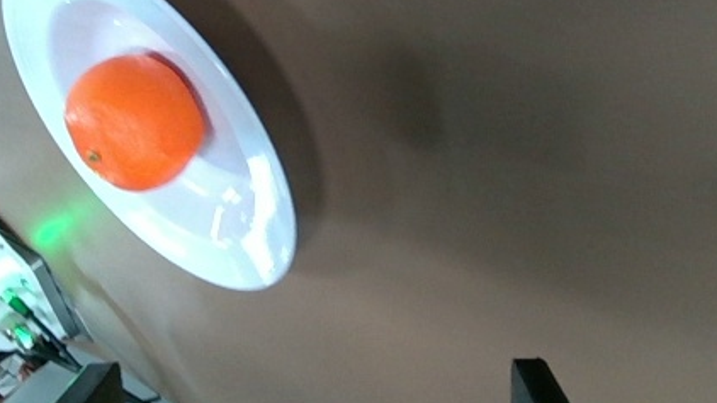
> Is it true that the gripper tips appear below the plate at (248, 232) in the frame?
yep
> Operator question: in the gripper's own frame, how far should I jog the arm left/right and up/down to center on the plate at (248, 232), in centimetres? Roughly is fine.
left 5 cm, then down 2 cm
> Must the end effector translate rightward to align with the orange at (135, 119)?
nope
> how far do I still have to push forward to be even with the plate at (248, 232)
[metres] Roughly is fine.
0.21 m
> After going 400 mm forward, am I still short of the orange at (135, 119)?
nope
